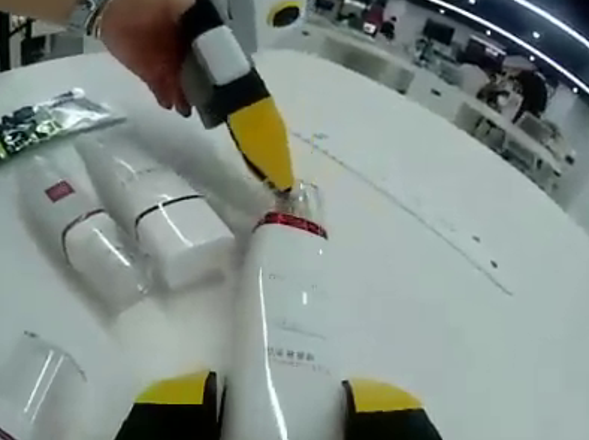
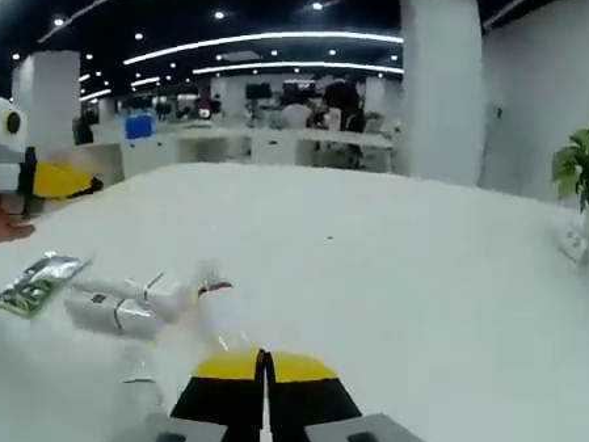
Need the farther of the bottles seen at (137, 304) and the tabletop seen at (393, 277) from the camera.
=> tabletop
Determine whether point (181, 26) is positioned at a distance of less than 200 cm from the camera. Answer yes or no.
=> No
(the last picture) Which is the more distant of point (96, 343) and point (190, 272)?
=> point (190, 272)
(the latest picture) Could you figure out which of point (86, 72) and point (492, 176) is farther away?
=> point (86, 72)
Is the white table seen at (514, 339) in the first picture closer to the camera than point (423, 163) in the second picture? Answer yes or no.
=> Yes
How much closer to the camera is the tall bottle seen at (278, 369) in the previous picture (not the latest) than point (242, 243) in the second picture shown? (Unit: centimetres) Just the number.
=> 32.8
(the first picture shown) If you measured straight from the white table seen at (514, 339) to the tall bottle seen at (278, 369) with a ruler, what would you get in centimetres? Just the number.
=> 20.7
